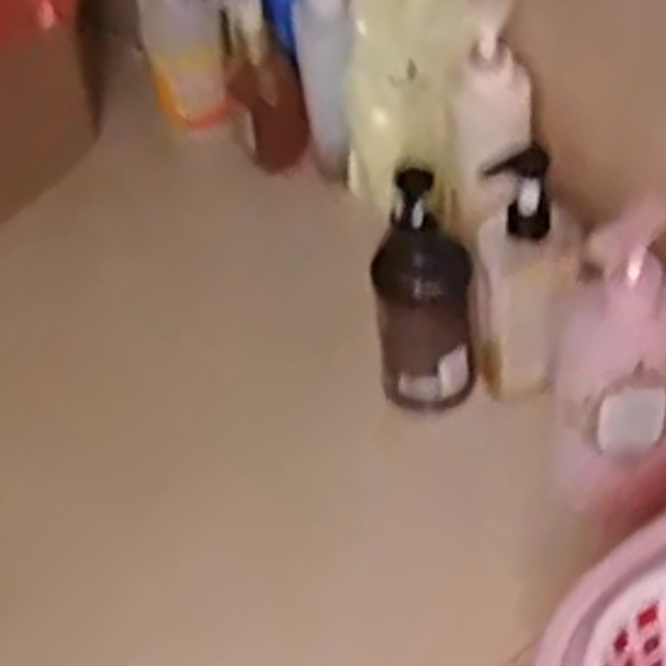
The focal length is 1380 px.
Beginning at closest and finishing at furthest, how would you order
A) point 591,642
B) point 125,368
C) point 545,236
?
point 591,642, point 545,236, point 125,368

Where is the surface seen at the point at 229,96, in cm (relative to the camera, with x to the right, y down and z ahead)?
(-9.2, -21.2, 125.1)

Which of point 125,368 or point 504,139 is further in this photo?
point 125,368

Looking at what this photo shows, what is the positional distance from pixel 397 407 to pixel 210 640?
0.236m

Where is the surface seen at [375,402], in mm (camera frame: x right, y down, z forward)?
(35, 57, 1130)

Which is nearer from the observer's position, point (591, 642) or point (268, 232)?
point (591, 642)

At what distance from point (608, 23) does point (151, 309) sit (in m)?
0.474

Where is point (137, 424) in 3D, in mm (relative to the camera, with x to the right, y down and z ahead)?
(-166, 78, 1175)

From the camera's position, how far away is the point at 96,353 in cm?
121.2

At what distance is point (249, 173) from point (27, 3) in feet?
0.819

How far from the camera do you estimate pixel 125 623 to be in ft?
3.583

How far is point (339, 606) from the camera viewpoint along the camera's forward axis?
1.078 meters

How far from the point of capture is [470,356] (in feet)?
3.444

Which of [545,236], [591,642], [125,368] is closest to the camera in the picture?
[591,642]

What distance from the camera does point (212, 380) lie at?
1.185 meters

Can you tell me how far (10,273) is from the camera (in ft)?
4.088

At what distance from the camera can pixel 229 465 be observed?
3.766 feet

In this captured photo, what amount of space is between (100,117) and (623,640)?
2.552ft

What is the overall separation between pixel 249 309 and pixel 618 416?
0.418 m

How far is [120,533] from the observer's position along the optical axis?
112.7cm

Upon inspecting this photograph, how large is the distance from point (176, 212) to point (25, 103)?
0.168 m

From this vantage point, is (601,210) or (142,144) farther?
(142,144)

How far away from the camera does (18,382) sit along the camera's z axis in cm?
119.6
